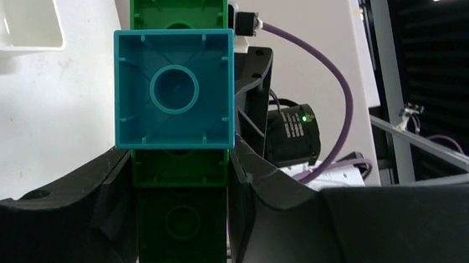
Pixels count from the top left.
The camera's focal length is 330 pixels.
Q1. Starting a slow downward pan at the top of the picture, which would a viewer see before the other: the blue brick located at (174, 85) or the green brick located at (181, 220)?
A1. the blue brick

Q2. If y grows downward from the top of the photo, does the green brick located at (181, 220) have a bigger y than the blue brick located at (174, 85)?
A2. yes

